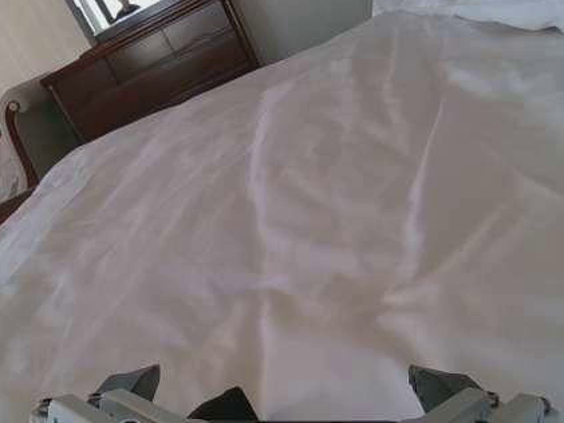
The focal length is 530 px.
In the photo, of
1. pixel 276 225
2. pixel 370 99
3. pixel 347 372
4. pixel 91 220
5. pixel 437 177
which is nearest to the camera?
pixel 347 372

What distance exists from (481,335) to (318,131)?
1.524ft

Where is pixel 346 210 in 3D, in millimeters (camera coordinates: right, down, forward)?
(61, 0, 507)

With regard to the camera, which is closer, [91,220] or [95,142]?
[91,220]

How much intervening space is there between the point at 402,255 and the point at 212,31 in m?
2.688

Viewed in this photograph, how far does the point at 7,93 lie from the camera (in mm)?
2746

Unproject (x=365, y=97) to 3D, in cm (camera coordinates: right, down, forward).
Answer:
(11.6, -15.9, 75.6)

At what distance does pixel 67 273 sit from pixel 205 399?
1.232 feet

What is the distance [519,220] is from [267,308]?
0.200m

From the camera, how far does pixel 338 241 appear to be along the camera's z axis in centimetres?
46.8

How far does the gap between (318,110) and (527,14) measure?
304mm

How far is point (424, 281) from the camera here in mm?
360

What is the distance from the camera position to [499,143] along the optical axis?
0.491 m

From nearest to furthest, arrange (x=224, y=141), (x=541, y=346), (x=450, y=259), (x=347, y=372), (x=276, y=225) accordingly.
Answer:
(x=541, y=346), (x=347, y=372), (x=450, y=259), (x=276, y=225), (x=224, y=141)

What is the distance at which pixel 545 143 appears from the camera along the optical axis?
17.91 inches

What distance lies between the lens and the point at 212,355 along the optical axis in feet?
1.311

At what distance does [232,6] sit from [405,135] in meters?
2.469

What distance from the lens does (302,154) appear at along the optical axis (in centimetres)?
66.7

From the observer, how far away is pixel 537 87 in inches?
22.16

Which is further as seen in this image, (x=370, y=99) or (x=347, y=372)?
(x=370, y=99)

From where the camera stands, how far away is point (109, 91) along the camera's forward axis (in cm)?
296.1

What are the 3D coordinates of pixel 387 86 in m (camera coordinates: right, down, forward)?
(0.148, -0.175, 0.761)

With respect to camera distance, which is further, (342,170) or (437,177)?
(342,170)
